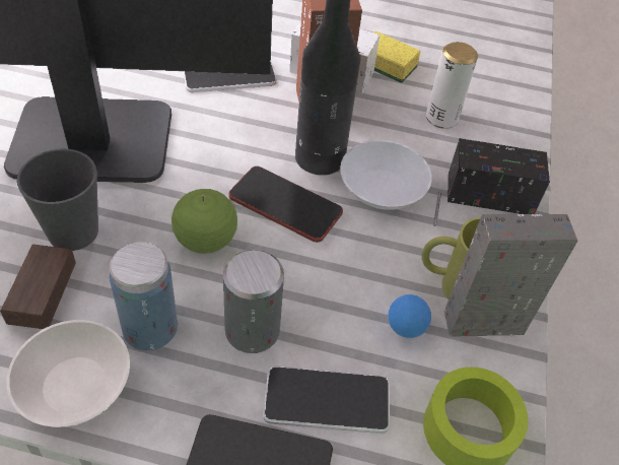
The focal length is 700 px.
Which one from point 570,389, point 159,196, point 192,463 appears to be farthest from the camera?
point 570,389

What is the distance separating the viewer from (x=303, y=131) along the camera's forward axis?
38.65 inches

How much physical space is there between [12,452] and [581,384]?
125.8 centimetres

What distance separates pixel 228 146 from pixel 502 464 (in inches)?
22.88

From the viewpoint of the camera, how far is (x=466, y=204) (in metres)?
1.011

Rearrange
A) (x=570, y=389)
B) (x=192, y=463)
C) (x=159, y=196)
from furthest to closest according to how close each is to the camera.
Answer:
(x=570, y=389), (x=159, y=196), (x=192, y=463)

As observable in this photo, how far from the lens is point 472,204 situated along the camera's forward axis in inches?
39.74

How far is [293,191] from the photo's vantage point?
0.995 metres

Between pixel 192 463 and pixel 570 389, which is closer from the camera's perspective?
pixel 192 463

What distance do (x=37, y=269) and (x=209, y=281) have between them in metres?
0.206

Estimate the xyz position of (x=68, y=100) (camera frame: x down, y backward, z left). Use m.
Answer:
(-0.178, -0.943, 0.323)

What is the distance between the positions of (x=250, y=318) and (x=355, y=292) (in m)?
0.180

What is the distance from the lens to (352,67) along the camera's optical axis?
0.893 meters

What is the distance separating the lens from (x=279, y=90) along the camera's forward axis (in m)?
1.145

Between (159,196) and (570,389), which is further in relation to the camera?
(570,389)

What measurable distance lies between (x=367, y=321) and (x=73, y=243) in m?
0.385

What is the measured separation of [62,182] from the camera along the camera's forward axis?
0.909 m

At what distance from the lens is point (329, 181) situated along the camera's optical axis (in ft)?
3.361

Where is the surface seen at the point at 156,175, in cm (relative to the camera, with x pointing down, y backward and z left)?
(-8.1, -99.5, 21.6)

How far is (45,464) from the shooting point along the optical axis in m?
1.446

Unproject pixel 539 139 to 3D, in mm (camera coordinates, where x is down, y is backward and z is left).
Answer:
(-149, -1116, -368)

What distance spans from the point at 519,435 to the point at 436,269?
0.769 ft
